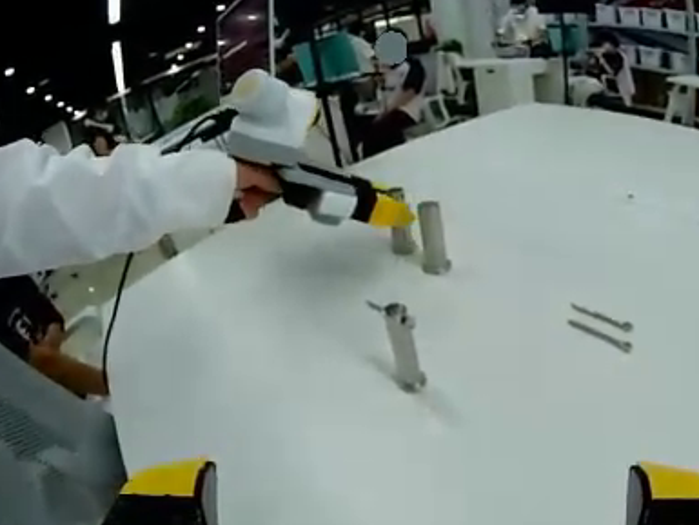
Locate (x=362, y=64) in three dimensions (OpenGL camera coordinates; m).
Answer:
(0.035, 1.007, -1.787)

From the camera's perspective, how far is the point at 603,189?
0.419 m

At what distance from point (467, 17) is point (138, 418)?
19.850ft

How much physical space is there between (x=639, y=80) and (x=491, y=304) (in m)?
5.351

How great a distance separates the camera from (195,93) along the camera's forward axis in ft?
15.424

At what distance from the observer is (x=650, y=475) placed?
5.4cm

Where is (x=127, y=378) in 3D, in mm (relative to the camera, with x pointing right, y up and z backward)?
(-224, -107, -326)

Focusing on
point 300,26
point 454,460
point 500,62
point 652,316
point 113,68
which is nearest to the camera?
point 454,460

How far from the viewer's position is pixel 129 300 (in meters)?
0.477

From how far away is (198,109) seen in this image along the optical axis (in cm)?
312.2

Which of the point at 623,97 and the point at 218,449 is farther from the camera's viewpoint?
the point at 623,97

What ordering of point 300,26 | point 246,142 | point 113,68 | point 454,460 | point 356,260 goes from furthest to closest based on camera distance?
point 113,68 → point 300,26 → point 356,260 → point 246,142 → point 454,460

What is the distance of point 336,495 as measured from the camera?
0.184m

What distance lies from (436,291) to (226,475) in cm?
21.9

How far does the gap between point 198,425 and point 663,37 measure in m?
5.524

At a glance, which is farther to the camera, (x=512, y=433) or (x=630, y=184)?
(x=630, y=184)

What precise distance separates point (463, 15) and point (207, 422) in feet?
19.866

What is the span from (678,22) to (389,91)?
398.5 cm

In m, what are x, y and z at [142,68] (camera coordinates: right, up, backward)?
(-2.895, 2.679, -4.257)

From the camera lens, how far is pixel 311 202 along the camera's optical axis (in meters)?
0.326

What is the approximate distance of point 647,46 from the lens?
319.0 cm

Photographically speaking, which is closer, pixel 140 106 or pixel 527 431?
pixel 527 431

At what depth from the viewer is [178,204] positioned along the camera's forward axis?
29.0 centimetres
